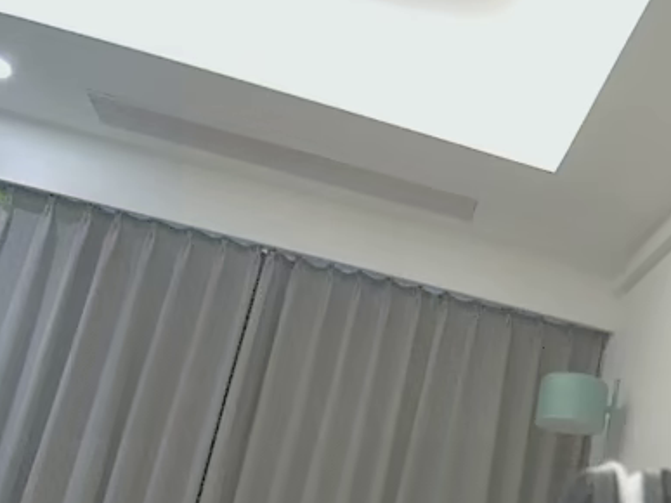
distance camera the spot at pixel (117, 434)

11.9 feet

distance camera the spot at pixel (425, 176)

11.7 feet

distance camera the spot at pixel (266, 502)

11.6 feet

distance camera the spot at pixel (226, 214)

12.8 feet

distance camera the spot at pixel (470, 359)

12.4 feet

distance camera the spot at pixel (638, 415)

10.1 feet

